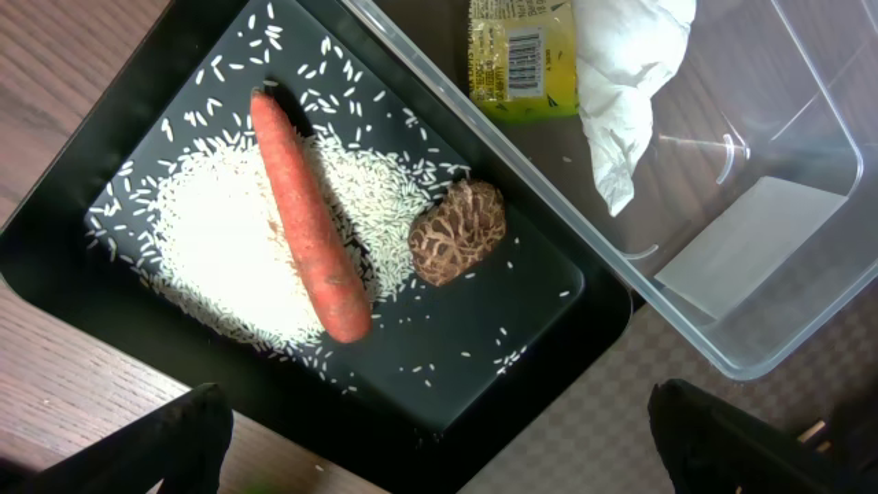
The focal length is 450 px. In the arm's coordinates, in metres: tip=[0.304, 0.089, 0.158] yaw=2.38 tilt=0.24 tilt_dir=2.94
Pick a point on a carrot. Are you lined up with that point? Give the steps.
Carrot: at (331, 280)
Spot straight below the gripper: (380, 213)
Gap right in the picture ≈ -0.029 m
Gap up in the picture ≈ -0.028 m
Picture right, in the arm's axes = (cos(yaw), sin(yaw)) = (cos(2.38), sin(2.38)) = (-0.724, 0.690)
Picture up, in the arm's axes = (-sin(yaw), cos(yaw)) = (-0.690, -0.724)
Move = gap right * picture right + gap up * picture up = -0.029 * (-0.724, 0.690) + (-0.028) * (-0.690, -0.724) = (0.040, 0.000) m
New position = tip + move = (0.304, 0.089) + (0.040, 0.000) = (0.344, 0.089) m
Length of the move = sqrt(0.040^2 + 0.000^2) = 0.040 m
Lined up (within 0.02 m)? 0.040 >= 0.02, so no
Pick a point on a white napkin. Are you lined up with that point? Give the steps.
White napkin: at (633, 32)
Spot straight below the gripper: (380, 213)
Gap right in the picture ≈ 0.124 m
Gap up in the picture ≈ 0.093 m
Picture right, in the arm's axes = (cos(yaw), sin(yaw)) = (cos(2.38), sin(2.38)) = (-0.724, 0.690)
Picture up, in the arm's axes = (-sin(yaw), cos(yaw)) = (-0.690, -0.724)
Move = gap right * picture right + gap up * picture up = 0.124 * (-0.724, 0.690) + 0.093 * (-0.690, -0.724) = (-0.154, 0.018) m
New position = tip + move = (0.304, 0.089) + (-0.154, 0.018) = (0.150, 0.107) m
Length of the move = sqrt((-0.154)^2 + 0.018^2) = 0.155 m
Lined up (within 0.02 m)? 0.155 >= 0.02, so no
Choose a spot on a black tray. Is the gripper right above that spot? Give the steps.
Black tray: at (413, 434)
Spot straight below the gripper: (380, 213)
Gap right in the picture ≈ 0.017 m
Gap up in the picture ≈ -0.160 m
Picture right, in the arm's axes = (cos(yaw), sin(yaw)) = (cos(2.38), sin(2.38)) = (-0.724, 0.690)
Picture up, in the arm's axes = (-sin(yaw), cos(yaw)) = (-0.690, -0.724)
Move = gap right * picture right + gap up * picture up = 0.017 * (-0.724, 0.690) + (-0.160) * (-0.690, -0.724) = (0.098, 0.128) m
New position = tip + move = (0.304, 0.089) + (0.098, 0.128) = (0.402, 0.217) m
Length of the move = sqrt(0.098^2 + 0.128^2) = 0.161 m
Lined up (within 0.02 m)? 0.161 >= 0.02, so no
